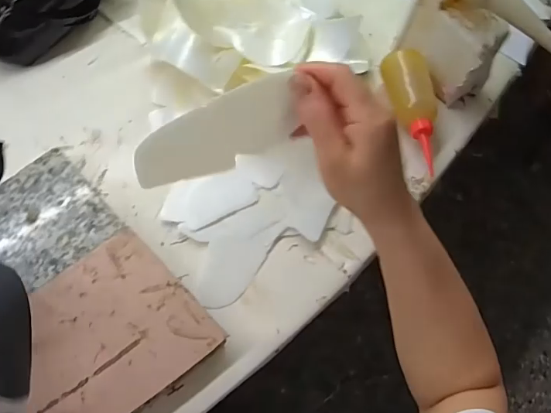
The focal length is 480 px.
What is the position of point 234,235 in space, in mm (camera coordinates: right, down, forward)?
(-42, 30, 492)

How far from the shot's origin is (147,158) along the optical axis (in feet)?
1.151

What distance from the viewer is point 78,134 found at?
52.4 cm

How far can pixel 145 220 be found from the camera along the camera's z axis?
48.9cm

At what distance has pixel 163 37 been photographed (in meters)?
0.571

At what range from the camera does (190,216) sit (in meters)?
0.494

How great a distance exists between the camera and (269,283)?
1.565ft

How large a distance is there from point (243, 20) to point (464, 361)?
1.485 feet

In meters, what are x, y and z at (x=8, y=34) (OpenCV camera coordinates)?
(-0.333, -0.225, 0.515)

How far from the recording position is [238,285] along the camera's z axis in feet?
1.549

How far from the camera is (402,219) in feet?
1.084

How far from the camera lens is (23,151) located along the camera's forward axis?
1.635 feet

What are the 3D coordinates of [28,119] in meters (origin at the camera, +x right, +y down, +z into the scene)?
(-0.297, -0.107, 0.519)

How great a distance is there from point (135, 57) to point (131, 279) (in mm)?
318
